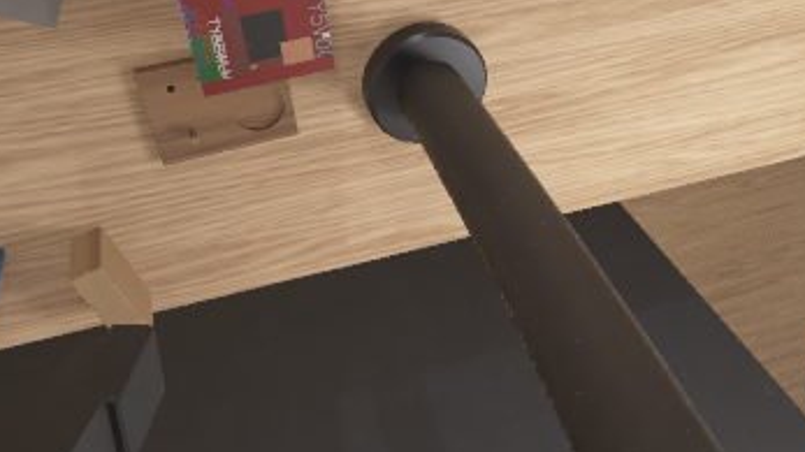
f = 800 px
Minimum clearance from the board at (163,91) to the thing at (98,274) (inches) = 2.6 inches
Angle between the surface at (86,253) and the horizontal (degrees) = 90°
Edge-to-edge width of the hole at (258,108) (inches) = 1.4 inches
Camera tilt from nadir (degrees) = 41°
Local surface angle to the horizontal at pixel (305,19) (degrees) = 0°
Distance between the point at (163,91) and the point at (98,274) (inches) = 5.1 inches
